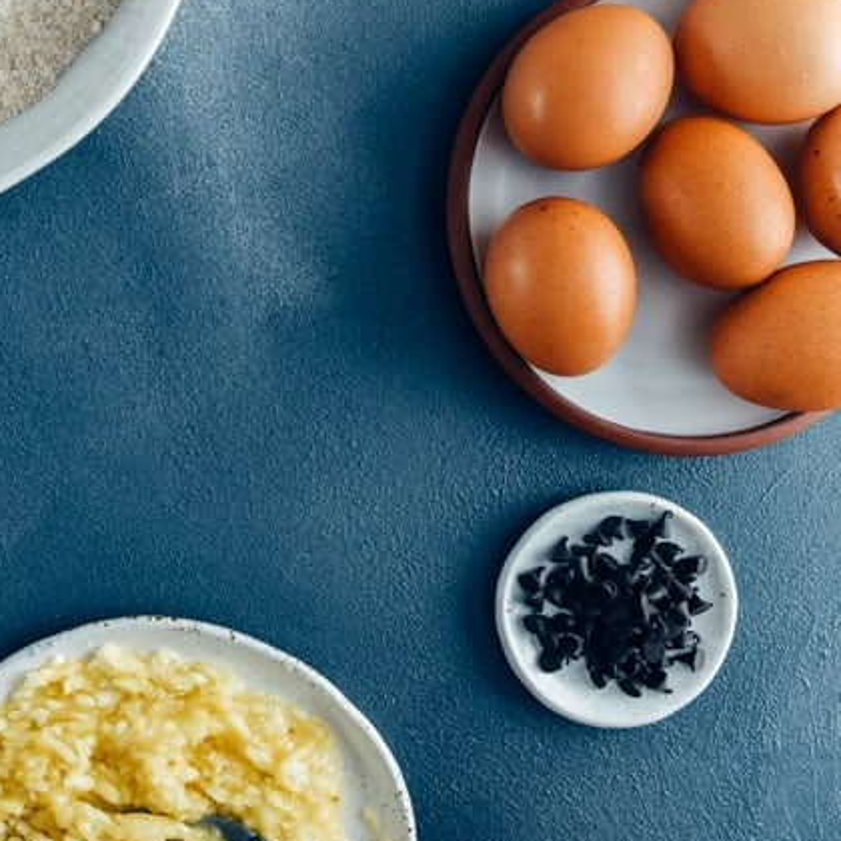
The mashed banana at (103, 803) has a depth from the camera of 678 millimeters.
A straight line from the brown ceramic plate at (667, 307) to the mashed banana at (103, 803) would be 232 millimeters long.
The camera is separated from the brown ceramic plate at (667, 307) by 687 millimeters.
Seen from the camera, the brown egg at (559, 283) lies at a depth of 653 millimeters.
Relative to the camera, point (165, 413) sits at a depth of 707 millimeters.
